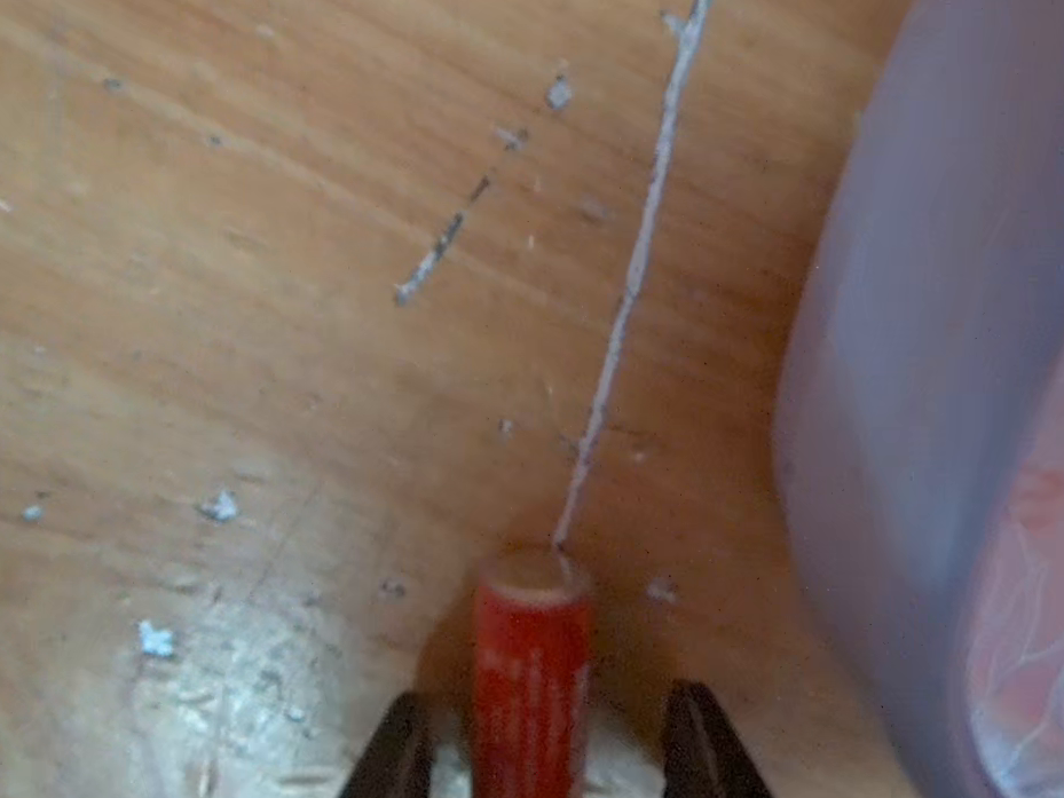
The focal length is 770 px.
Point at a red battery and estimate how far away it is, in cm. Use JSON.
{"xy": [529, 594], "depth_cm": 8.5}
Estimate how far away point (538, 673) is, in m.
0.08
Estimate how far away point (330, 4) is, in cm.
8.9
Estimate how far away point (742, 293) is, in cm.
9.4
